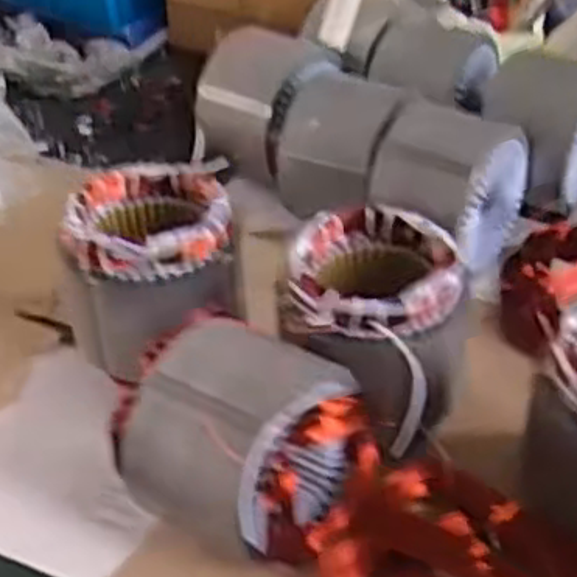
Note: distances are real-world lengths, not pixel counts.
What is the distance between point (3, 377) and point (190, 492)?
346 mm

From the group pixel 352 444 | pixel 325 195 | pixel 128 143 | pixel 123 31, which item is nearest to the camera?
pixel 352 444

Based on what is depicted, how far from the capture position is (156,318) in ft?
2.747

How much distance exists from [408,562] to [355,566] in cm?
4.8

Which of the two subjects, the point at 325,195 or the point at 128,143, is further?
the point at 128,143

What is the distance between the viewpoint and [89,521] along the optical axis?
0.791 metres

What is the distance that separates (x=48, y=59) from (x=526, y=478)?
3.436 feet

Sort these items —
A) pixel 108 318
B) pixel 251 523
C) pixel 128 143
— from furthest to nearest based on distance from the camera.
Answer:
pixel 128 143
pixel 108 318
pixel 251 523

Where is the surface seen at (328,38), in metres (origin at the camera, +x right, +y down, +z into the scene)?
(0.049, -0.293, 1.192)

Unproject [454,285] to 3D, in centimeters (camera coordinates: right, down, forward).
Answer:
(13.1, -0.2, 76.6)

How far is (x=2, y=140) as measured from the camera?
4.120 feet

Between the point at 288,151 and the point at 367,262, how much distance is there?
0.250 metres

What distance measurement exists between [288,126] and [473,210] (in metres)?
0.216

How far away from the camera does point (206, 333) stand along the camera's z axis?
0.726 metres

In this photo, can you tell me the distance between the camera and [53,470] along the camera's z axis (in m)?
0.832

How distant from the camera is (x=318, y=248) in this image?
82.0 cm

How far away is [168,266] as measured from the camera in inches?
32.50

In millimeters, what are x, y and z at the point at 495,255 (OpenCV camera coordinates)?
(221, -35, 1043)

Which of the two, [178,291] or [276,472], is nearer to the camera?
[276,472]

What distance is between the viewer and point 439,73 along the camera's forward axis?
1147 millimetres

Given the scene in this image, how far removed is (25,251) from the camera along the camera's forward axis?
1092 millimetres

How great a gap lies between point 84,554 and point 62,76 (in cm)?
85.7
